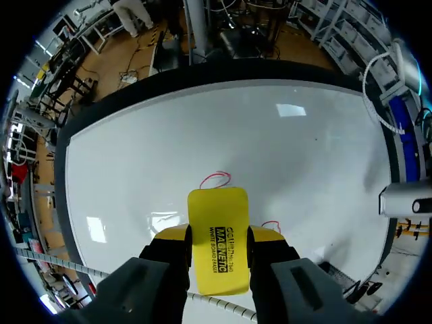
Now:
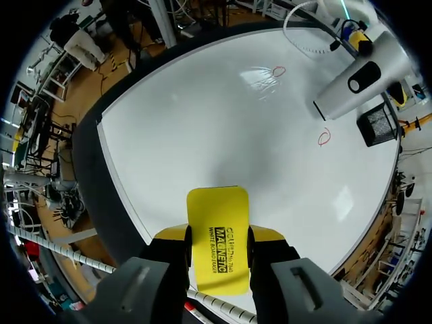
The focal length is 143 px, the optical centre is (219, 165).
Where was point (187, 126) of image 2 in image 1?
[101, 203]
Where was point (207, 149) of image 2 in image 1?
[108, 229]
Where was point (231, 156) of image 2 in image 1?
[120, 245]
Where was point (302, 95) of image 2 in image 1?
hidden
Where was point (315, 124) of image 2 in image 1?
hidden
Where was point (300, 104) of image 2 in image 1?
hidden
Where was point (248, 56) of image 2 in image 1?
[188, 138]
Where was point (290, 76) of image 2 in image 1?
hidden
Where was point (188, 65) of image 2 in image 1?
[123, 129]
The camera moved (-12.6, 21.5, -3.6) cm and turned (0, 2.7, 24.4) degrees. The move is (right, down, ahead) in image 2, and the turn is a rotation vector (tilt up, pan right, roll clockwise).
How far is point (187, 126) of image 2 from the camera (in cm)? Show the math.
Same point in image 1: (101, 203)
Lens distortion: too large to triangulate
Estimated depth ≈ 21.4 cm
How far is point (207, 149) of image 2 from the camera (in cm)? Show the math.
Same point in image 1: (108, 229)
Lens distortion: too large to triangulate
Estimated depth ≈ 20.8 cm
